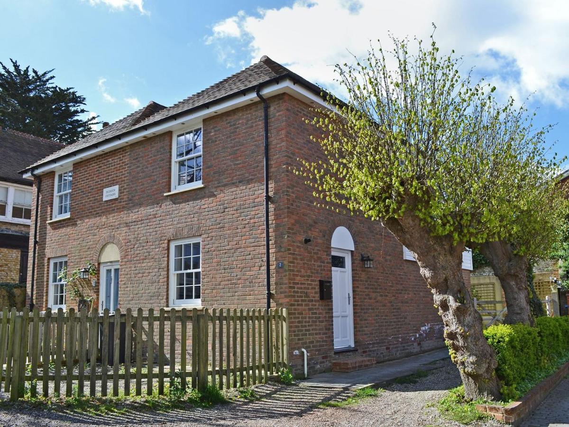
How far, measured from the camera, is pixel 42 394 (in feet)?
22.6

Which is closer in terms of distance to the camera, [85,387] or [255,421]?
[255,421]

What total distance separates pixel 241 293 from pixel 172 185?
11.8 feet

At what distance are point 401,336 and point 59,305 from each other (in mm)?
9976

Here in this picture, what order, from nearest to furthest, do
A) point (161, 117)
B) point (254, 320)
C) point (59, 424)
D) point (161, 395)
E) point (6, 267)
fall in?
point (59, 424), point (161, 395), point (254, 320), point (161, 117), point (6, 267)

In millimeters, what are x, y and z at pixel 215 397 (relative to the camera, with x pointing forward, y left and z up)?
(7195, 1019, -2694)

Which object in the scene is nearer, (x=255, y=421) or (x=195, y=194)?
(x=255, y=421)

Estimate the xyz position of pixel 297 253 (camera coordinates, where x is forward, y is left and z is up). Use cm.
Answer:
(970, -25, -78)

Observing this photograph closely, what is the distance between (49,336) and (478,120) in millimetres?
7624

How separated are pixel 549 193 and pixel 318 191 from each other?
5.18 metres

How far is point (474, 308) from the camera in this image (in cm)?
691

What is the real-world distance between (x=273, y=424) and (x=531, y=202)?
664 centimetres

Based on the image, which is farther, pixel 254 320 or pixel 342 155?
pixel 342 155

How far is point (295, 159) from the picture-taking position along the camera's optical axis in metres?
10.2

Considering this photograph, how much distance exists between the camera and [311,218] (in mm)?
10383

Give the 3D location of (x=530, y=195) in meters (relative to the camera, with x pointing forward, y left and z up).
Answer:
(9.31, -4.67, 0.35)

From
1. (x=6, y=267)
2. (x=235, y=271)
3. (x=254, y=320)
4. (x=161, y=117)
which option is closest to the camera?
(x=254, y=320)

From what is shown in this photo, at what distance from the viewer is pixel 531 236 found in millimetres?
10680

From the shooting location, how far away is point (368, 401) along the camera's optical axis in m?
7.42

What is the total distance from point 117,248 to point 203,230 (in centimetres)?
326

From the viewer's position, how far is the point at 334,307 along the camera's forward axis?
35.7 feet

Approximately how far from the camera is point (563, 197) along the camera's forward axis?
12797mm

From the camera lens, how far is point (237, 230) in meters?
10.4
